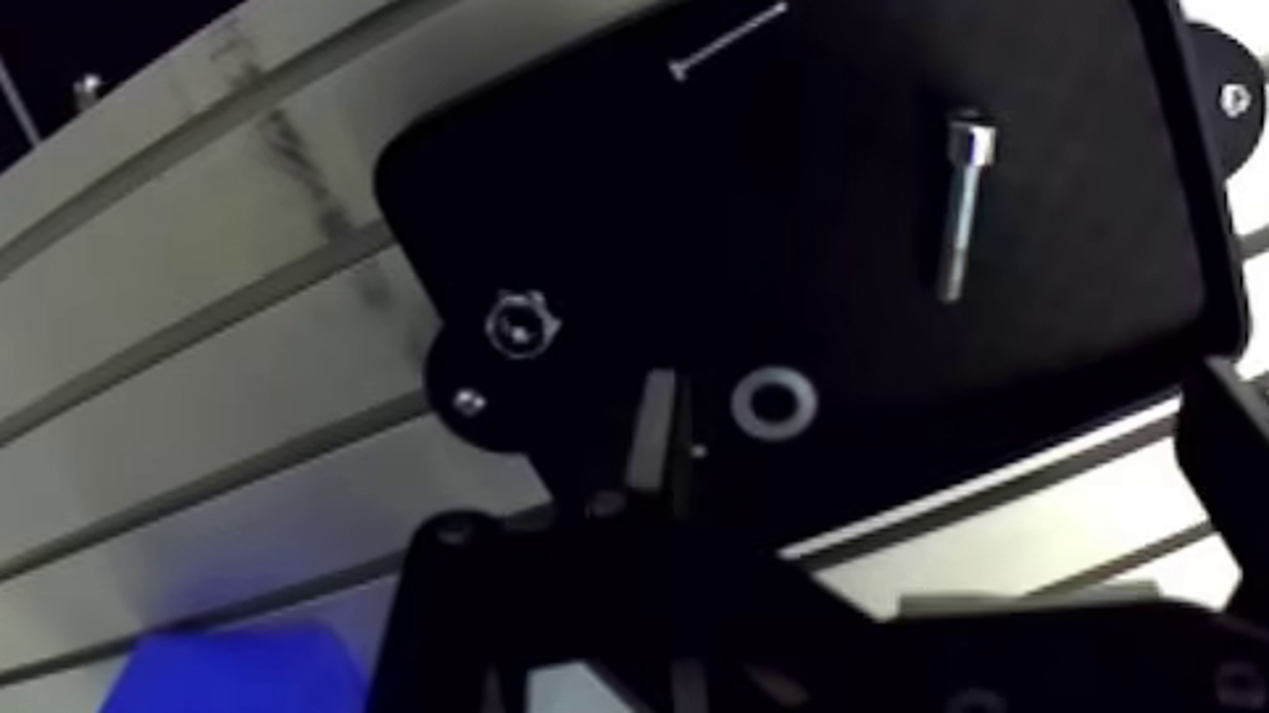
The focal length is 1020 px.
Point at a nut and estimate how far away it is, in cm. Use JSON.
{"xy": [525, 319], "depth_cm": 26.0}
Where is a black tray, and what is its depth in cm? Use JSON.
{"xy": [1078, 59], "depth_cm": 24.1}
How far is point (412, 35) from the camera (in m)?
0.238
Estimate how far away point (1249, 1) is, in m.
0.239
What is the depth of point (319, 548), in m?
0.305
